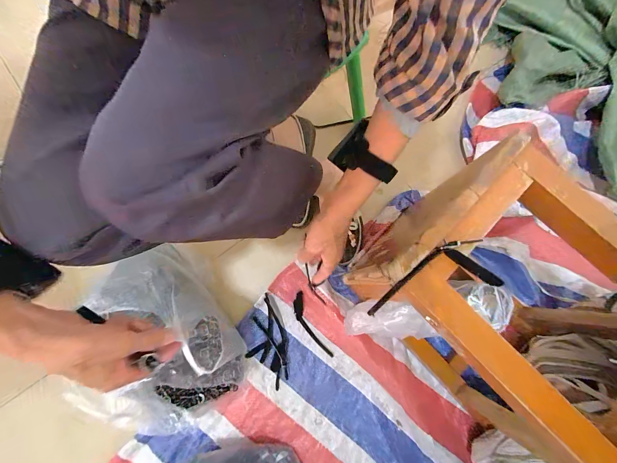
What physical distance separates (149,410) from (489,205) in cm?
56.7

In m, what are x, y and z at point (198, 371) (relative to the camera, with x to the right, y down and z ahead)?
(-0.164, 0.208, 0.410)

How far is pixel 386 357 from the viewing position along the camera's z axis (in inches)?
20.73

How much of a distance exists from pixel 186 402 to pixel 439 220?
1.679 feet

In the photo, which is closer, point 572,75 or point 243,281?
point 243,281

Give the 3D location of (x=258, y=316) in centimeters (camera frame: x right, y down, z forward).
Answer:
(-10.2, 17.4, 56.1)

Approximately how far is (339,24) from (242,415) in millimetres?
632

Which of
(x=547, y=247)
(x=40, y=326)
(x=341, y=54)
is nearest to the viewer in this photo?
(x=40, y=326)

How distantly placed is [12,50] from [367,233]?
3.457 ft

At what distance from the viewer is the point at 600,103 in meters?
0.633

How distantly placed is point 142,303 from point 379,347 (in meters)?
0.429

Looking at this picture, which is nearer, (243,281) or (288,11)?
(288,11)

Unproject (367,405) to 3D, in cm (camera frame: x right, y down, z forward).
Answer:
(11.2, 33.3, 52.9)

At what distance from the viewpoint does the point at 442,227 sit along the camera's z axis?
27.4 centimetres

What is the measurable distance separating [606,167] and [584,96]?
6.54 inches

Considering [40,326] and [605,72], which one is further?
[605,72]

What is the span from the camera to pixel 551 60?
2.047 ft

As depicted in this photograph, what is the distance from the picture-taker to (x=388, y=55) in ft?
0.869

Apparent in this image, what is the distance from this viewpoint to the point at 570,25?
63.3 cm

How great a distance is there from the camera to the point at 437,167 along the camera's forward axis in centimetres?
63.1

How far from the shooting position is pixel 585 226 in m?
0.293

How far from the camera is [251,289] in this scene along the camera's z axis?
56.4 centimetres

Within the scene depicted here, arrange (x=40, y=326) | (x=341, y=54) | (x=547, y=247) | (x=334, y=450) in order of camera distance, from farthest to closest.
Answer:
(x=547, y=247), (x=334, y=450), (x=341, y=54), (x=40, y=326)
